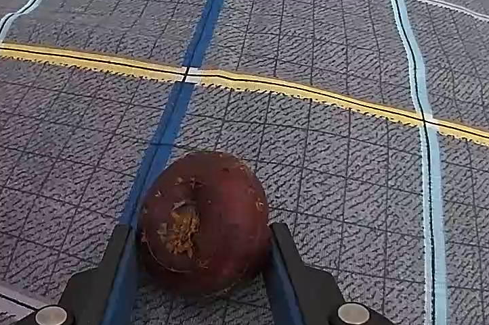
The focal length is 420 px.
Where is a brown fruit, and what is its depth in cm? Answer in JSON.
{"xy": [202, 226], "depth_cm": 10.5}
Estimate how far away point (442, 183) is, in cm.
13.9
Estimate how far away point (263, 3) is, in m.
0.21
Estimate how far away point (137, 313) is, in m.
0.11
